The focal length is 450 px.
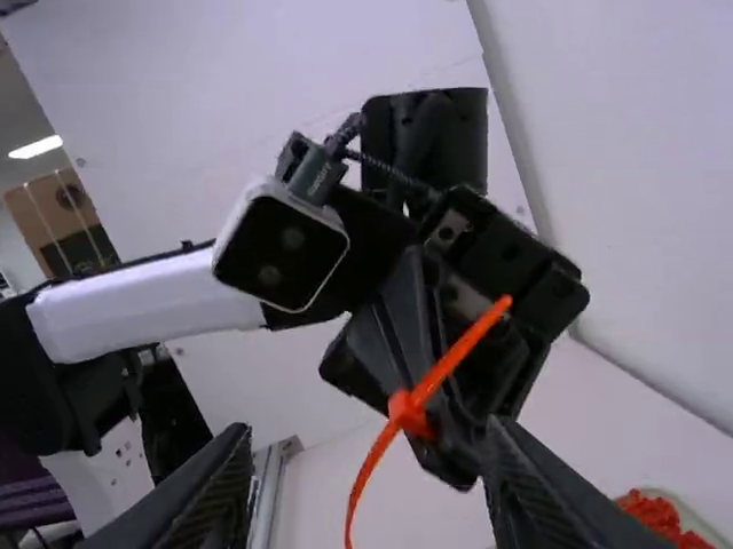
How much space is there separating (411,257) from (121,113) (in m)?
0.825

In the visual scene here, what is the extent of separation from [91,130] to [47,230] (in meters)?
2.343

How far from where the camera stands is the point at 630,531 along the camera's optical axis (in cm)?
5.4

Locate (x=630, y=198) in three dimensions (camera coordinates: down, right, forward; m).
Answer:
(-0.118, 0.380, 0.645)

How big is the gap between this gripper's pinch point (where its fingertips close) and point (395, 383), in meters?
0.042

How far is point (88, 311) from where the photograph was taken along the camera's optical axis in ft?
0.999

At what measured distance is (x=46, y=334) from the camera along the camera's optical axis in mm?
310

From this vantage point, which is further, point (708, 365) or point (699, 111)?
point (708, 365)

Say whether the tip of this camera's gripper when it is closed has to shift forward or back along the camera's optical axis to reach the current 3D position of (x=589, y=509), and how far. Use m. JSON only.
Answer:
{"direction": "back", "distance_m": 0.036}

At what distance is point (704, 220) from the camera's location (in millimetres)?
530

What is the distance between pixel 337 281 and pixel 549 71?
69.7 cm

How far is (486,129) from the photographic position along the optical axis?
0.235m

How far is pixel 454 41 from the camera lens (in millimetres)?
816

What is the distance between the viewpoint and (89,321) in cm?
30.6

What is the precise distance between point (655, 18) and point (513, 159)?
39.4 centimetres

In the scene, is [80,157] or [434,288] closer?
[434,288]

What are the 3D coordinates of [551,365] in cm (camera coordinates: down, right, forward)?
(17.3, 37.0, 90.2)

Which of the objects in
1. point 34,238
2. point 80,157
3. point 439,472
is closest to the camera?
point 439,472

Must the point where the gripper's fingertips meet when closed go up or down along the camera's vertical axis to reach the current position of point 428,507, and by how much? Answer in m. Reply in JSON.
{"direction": "down", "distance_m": 0.306}

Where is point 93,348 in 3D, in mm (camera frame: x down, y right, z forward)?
(48, -193, 313)

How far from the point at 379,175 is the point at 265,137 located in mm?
647

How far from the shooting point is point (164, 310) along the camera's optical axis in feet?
0.970

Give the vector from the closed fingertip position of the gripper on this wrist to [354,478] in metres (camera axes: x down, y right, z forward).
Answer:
(0.320, -0.025, 0.702)

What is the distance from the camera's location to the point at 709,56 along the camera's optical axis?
1.475 feet

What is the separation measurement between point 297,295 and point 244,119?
0.723m

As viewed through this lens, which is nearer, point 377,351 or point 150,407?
point 377,351

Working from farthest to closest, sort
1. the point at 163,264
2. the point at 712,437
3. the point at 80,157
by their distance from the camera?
the point at 80,157 > the point at 712,437 > the point at 163,264
